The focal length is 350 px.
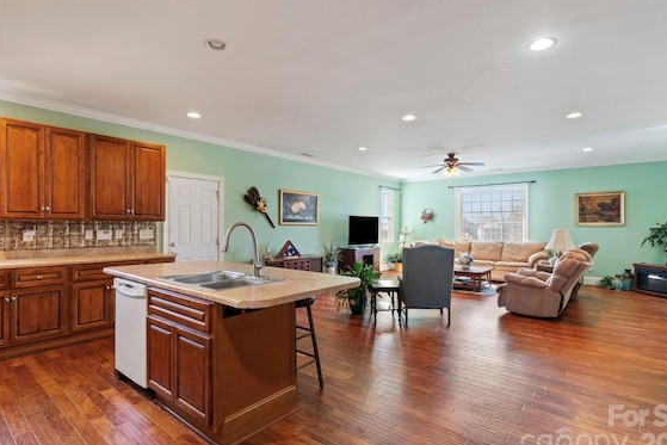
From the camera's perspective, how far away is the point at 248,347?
86.3 inches

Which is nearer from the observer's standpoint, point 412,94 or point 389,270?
point 412,94

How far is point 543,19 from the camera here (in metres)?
2.13

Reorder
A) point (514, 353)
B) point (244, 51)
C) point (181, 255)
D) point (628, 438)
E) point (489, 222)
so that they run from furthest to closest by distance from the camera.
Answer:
point (489, 222) → point (181, 255) → point (514, 353) → point (244, 51) → point (628, 438)

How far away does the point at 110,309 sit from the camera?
399 cm

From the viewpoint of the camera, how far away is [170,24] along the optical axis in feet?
7.76

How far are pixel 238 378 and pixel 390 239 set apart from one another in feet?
26.1

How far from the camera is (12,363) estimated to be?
10.9 feet

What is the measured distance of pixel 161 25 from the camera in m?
2.38

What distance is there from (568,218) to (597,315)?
3.30m

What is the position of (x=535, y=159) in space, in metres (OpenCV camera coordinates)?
(3.95, -1.23, 6.73)

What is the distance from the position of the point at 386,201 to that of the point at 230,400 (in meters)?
7.93

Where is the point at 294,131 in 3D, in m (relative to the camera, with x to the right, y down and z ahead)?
(-0.54, -1.26, 4.97)

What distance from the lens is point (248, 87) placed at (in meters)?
3.42

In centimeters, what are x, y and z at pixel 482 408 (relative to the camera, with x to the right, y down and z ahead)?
(104, 129, 241)

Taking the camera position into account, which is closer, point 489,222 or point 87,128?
point 87,128

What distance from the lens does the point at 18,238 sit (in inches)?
152

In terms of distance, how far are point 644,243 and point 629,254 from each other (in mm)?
325

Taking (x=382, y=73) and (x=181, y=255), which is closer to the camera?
(x=382, y=73)

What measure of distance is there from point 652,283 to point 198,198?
7.79 metres

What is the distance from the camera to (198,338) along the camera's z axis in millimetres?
2096

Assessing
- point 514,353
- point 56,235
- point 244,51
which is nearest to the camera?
point 244,51

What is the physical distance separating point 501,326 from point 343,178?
183 inches
